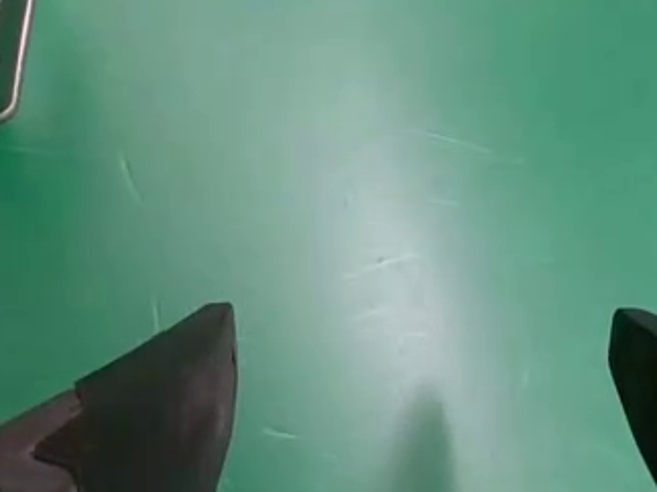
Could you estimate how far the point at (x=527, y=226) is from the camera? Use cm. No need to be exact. 18 cm
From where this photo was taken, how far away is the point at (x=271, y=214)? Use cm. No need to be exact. 17 cm
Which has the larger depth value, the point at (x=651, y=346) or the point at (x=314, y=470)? the point at (x=314, y=470)
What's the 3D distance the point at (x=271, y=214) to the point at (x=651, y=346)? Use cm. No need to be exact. 10 cm
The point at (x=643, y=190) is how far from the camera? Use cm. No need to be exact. 19 cm
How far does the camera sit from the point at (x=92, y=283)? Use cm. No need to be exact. 16 cm
